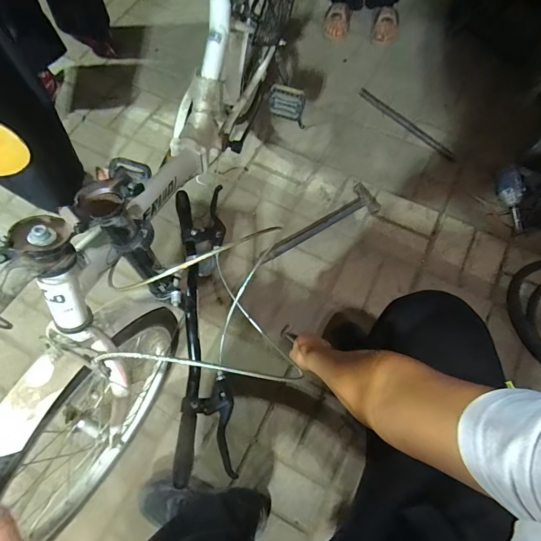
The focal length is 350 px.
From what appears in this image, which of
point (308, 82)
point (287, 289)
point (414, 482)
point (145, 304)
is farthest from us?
point (308, 82)

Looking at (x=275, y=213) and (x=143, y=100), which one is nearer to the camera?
(x=275, y=213)

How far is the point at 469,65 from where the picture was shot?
47.83 inches

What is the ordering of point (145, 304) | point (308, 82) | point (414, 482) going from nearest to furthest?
1. point (414, 482)
2. point (145, 304)
3. point (308, 82)

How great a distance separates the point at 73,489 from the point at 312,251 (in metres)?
0.757

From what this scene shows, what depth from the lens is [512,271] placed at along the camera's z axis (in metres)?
0.923

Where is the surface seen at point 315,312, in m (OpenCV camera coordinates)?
(0.119, 0.110, 0.910)

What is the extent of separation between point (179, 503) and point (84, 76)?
4.203 feet

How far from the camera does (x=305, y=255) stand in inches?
38.20

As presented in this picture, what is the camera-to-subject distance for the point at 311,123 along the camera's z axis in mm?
1115

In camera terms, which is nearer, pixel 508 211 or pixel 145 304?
pixel 145 304

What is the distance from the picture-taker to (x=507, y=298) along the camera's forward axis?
2.929 feet

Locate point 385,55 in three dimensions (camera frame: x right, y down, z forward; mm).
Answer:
(388, -729, 1178)

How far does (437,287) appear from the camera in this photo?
925mm

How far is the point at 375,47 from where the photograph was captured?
1.185 meters

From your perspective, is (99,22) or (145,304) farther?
(99,22)

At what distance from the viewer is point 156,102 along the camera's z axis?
1175 mm

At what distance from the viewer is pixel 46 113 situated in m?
0.780

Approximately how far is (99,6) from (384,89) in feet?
3.378

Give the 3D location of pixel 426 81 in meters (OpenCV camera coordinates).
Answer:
(0.502, -0.608, 1.120)

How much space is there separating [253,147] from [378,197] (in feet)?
1.367

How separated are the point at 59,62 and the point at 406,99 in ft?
3.885

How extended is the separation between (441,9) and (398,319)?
139.7 cm
